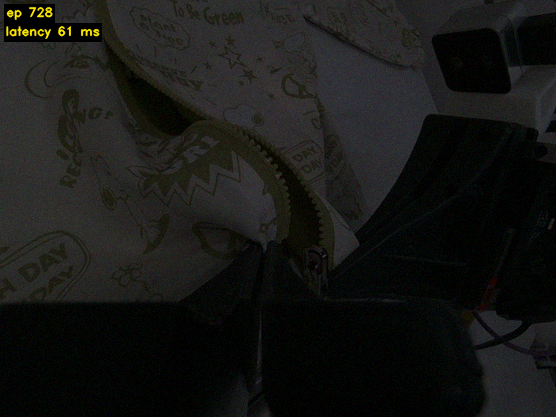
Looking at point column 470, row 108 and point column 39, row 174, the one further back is point column 470, row 108.
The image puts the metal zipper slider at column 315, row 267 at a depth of 166 mm.
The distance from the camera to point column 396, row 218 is 178 mm.
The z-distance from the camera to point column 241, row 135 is 157 mm.
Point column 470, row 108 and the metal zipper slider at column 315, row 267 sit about 137 mm from each other.
